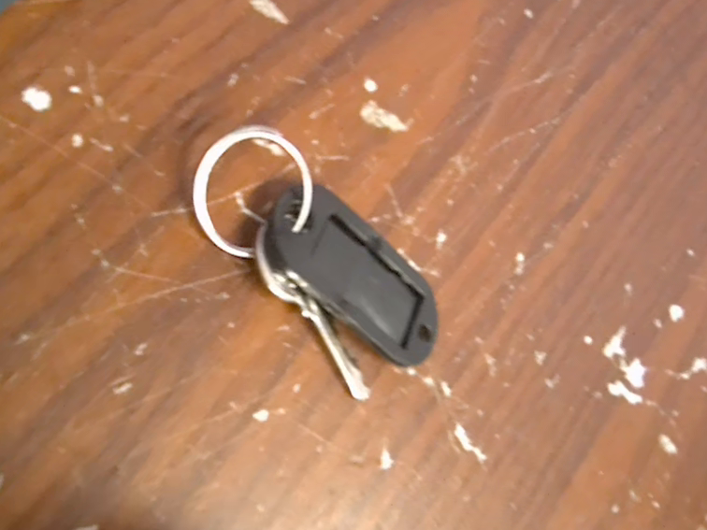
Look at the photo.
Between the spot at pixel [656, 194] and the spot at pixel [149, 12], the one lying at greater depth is the spot at pixel [656, 194].
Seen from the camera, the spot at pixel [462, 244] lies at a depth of 17.0cm.
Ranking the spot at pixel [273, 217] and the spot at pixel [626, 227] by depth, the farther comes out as the spot at pixel [626, 227].
